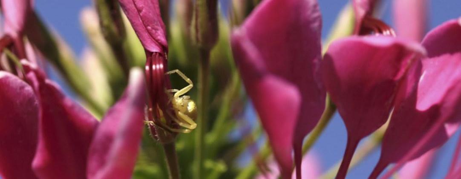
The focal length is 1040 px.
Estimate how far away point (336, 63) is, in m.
0.132
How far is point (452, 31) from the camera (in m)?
0.140
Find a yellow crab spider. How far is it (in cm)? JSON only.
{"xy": [183, 105], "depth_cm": 14.0}
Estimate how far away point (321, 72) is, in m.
0.135
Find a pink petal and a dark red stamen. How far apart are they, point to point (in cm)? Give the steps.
Pink petal: at (269, 99), depth ≈ 12.1 cm
Dark red stamen: at (158, 92), depth ≈ 13.6 cm
Difference in the image plane ≈ 1.4 cm
Depth difference = 13.6 - 12.1 = 1.5 cm
Total distance = √(difference in the image plane² + depth difference²) = √(1.4² + 1.5²) = 2.1 cm
